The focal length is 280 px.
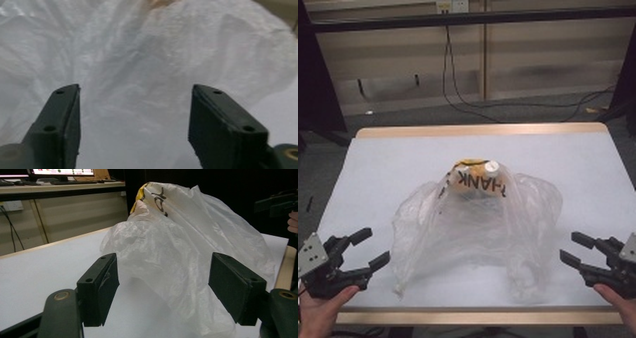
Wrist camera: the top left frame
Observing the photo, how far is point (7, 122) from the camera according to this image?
0.27 metres

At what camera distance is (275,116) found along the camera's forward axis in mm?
319

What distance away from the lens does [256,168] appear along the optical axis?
7.4 centimetres

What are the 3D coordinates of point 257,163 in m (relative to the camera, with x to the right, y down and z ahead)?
(0.027, 0.020, 0.074)

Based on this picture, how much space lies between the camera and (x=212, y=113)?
85 mm

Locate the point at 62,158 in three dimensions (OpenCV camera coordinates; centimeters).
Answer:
(-2.3, 2.0, 7.2)

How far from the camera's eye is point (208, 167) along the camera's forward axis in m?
0.09

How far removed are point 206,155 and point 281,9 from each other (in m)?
1.60

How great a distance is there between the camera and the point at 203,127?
92mm

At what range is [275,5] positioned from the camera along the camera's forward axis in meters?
1.50

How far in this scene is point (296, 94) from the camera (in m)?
0.35

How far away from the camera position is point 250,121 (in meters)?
0.08

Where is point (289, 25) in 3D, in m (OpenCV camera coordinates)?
(0.703, -0.295, 1.504)

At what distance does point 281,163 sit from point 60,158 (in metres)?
0.05
